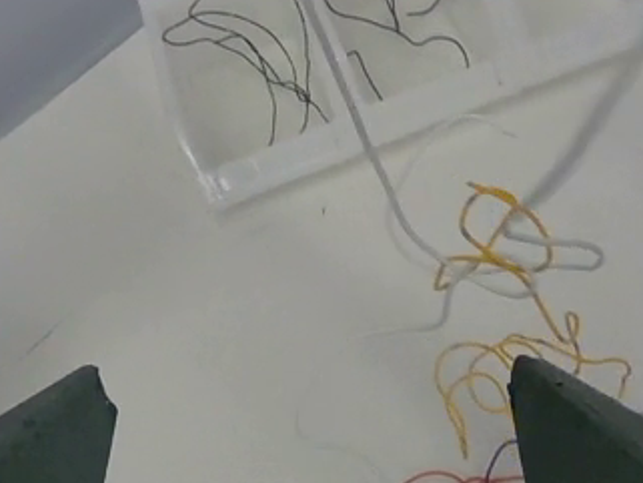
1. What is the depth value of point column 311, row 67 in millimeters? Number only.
636
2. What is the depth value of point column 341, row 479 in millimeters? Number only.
458
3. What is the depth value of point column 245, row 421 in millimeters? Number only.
493
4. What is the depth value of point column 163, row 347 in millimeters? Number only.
538
